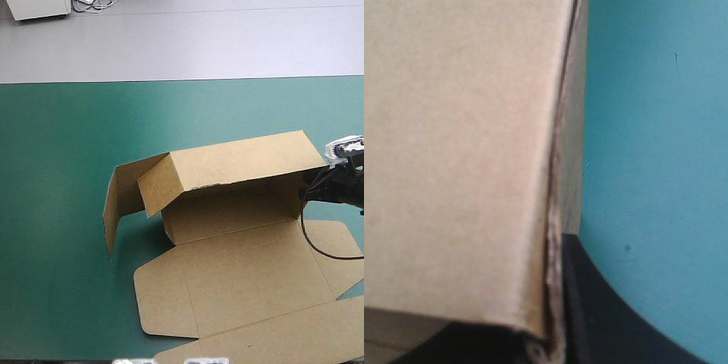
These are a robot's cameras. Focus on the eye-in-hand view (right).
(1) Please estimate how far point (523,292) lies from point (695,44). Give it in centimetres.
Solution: 28.1 cm
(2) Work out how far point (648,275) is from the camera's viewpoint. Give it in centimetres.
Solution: 23.0 cm
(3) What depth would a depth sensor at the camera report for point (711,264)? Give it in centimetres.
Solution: 22.6 cm
